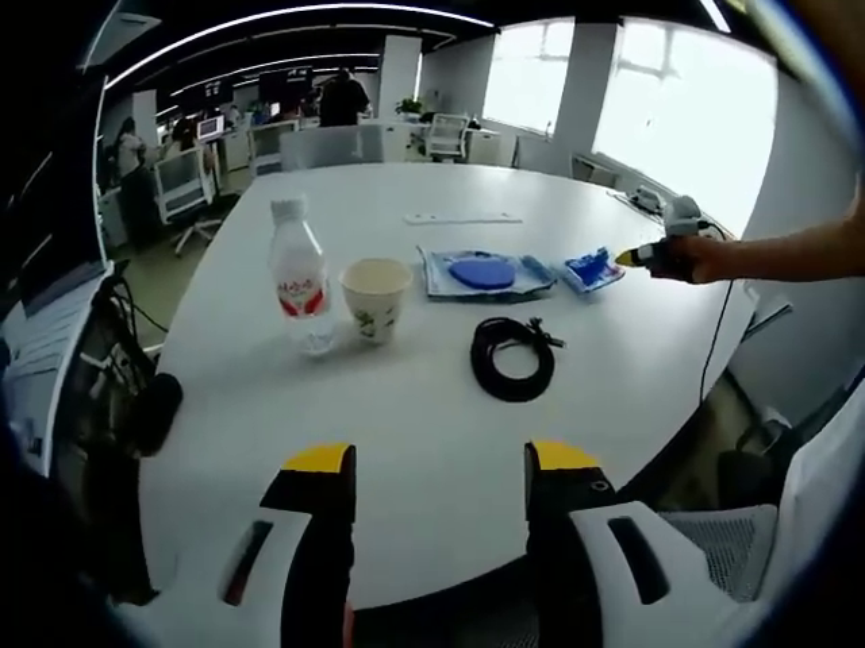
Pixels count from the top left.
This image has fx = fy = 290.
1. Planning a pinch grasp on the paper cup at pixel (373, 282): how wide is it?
approx. 0.061 m
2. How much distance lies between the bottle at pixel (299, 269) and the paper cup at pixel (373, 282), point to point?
approx. 0.102 m
